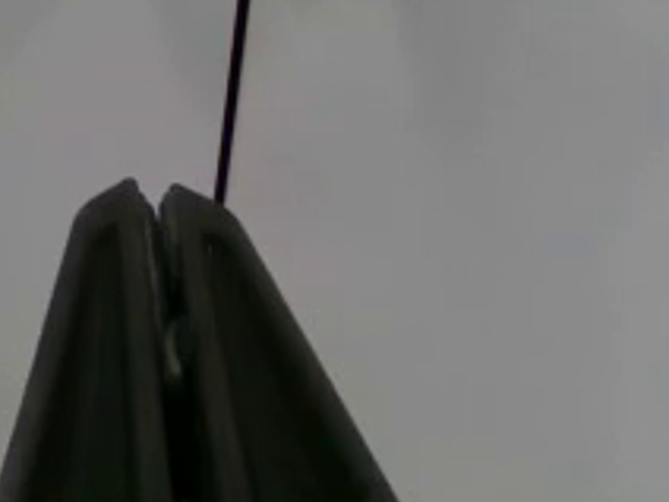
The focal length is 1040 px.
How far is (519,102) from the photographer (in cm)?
38.4

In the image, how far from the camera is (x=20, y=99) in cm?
35.7

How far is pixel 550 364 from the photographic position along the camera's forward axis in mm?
492

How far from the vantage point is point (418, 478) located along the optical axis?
55.2 centimetres

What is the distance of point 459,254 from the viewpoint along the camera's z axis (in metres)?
0.436

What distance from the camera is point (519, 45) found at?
0.367 metres

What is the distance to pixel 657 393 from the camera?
0.512 m

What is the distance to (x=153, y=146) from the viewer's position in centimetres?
37.8

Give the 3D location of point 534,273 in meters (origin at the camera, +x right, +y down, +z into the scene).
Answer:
(0.077, 0.009, 0.448)

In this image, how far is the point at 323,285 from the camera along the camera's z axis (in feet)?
1.453

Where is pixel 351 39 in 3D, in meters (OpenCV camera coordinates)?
(0.004, -0.072, 0.357)

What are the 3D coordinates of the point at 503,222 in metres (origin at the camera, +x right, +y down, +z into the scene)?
(0.062, -0.011, 0.426)
